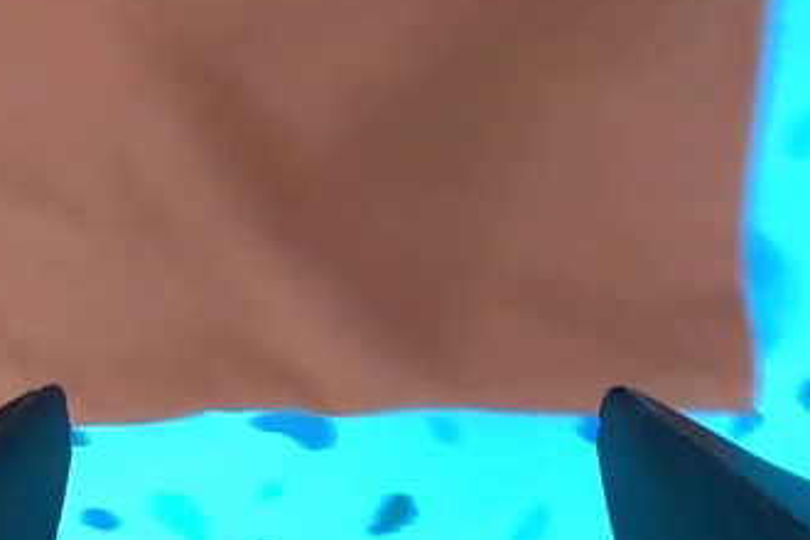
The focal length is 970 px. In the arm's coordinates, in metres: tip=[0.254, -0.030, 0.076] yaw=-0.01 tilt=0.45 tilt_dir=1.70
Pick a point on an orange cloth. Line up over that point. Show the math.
Orange cloth: pixel (160, 52)
Going straight down, the gripper lands at: (355, 246)
Offset right in the image ≈ -0.039 m
Offset up in the image ≈ 0.043 m
Image right, in the arm's axes = (cos(yaw), sin(yaw)) = (cos(-0.01), sin(-0.01)) = (1.000, -0.010)
Image up, in the arm's axes = (-sin(yaw), cos(yaw)) = (0.010, 1.000)
Move = offset right × image right + offset up × image up = -0.039 × (1.000, -0.010) + 0.043 × (0.010, 1.000) = (-0.039, 0.043) m
Target = tip + move = (0.254, -0.030) + (-0.039, 0.043) = (0.215, 0.013) m
Length of the move = √((-0.039)² + 0.043²) = 0.058 m
Lined up to begin with (within 0.02 m)? 0.058 ≥ 0.02, so no
